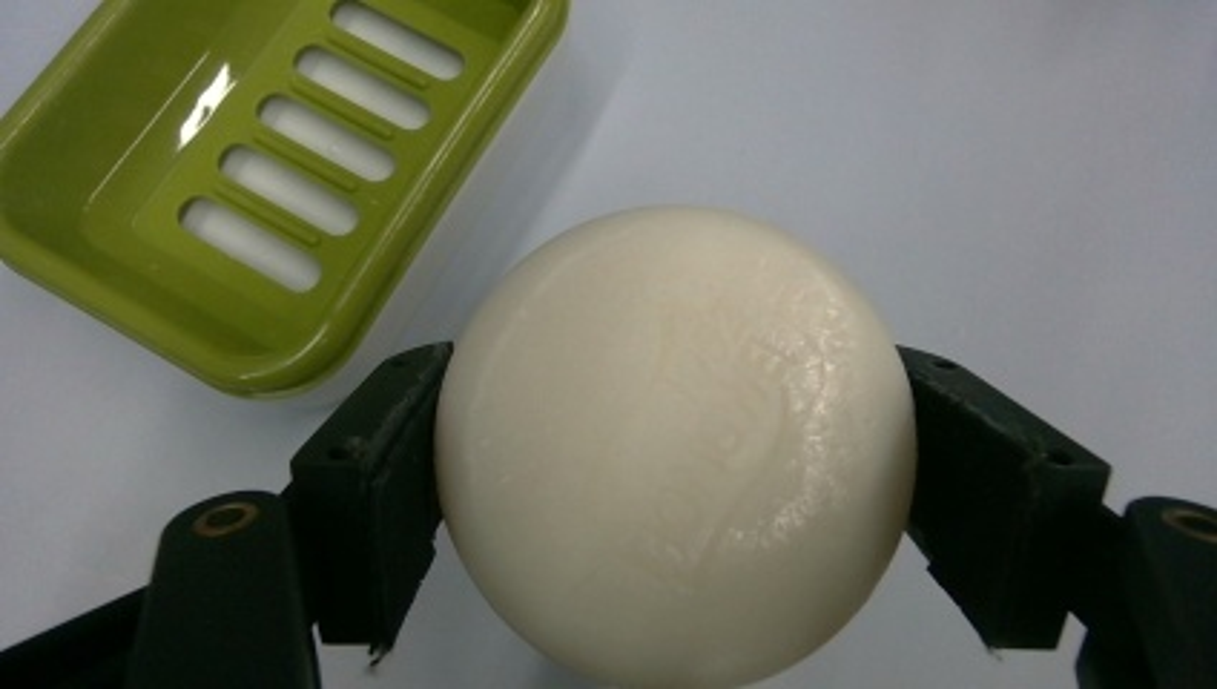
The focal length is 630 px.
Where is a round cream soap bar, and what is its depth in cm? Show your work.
Position in the image: (678, 443)
Endpoints: (437, 447), (914, 447)
Size in pixels = 914 − 437 = 477 px
Real size ≈ 6.0 cm
Depth = focal length × real size ÷ size in pixels = 630 × 6.0 ÷ 477 = 7.9 cm
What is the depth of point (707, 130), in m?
0.186
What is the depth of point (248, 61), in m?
0.171
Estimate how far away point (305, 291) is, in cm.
15.9
